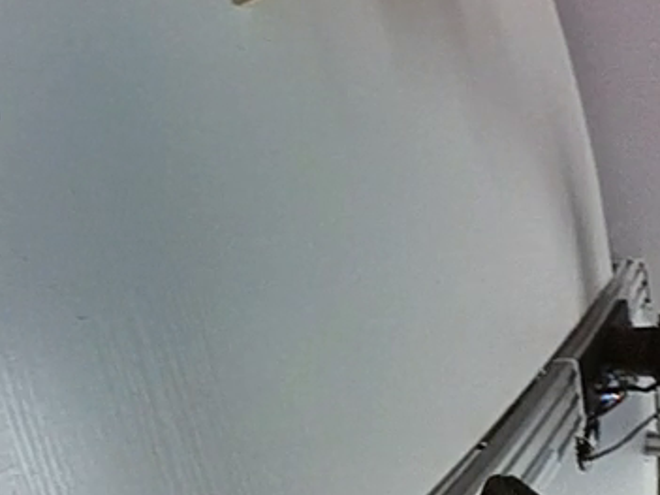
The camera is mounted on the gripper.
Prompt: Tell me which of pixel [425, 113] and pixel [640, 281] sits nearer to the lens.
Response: pixel [425, 113]

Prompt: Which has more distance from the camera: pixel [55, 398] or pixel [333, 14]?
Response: pixel [333, 14]

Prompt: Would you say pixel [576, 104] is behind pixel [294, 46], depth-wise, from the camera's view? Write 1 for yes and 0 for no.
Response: 1

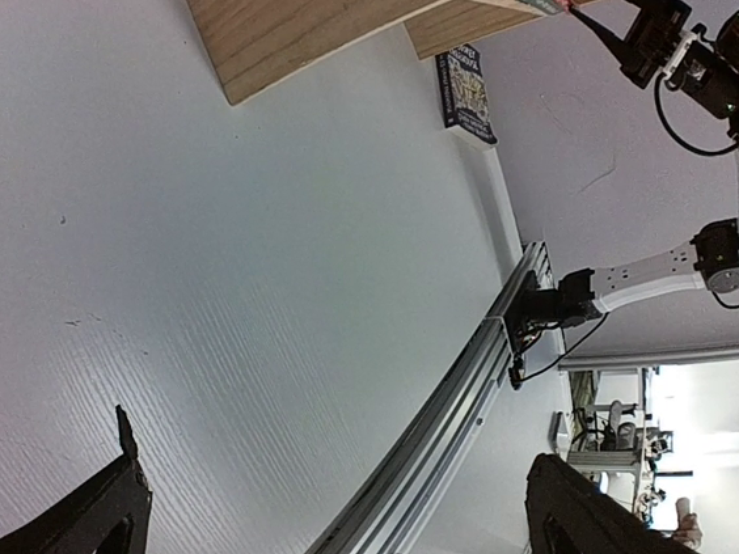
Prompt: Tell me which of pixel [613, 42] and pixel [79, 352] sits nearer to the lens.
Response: pixel [79, 352]

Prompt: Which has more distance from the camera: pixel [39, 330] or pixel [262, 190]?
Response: pixel [262, 190]

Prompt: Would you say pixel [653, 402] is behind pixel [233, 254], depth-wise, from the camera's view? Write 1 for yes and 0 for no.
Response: 1

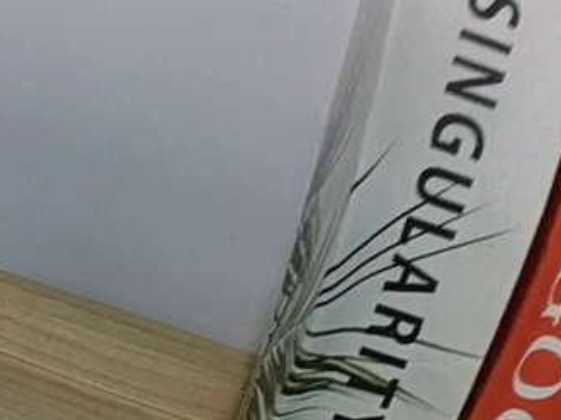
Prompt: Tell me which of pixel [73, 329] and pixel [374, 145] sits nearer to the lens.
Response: pixel [374, 145]

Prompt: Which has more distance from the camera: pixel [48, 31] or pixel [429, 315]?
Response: pixel [48, 31]

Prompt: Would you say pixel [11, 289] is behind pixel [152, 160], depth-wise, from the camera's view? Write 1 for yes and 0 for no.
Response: 0

